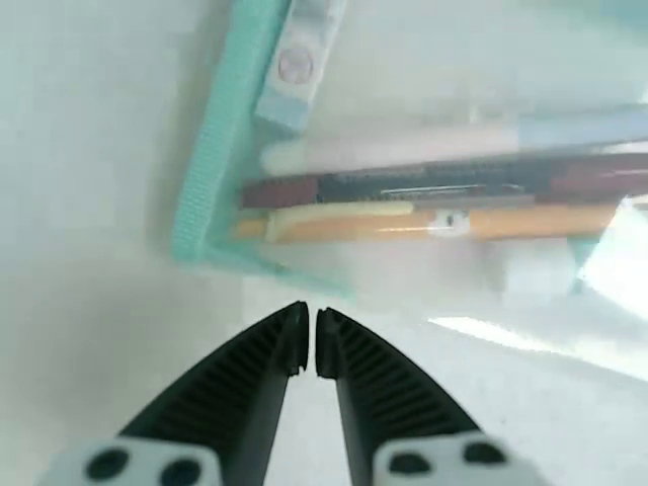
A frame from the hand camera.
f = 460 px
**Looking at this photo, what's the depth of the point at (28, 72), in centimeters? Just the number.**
17.3

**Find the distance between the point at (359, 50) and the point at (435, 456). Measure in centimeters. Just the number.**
13.5

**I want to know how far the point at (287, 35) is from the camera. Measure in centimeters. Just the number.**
16.0

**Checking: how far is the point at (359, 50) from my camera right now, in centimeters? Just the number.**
16.3

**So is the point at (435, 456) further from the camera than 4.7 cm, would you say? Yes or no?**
Yes

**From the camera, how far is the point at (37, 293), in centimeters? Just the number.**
18.6

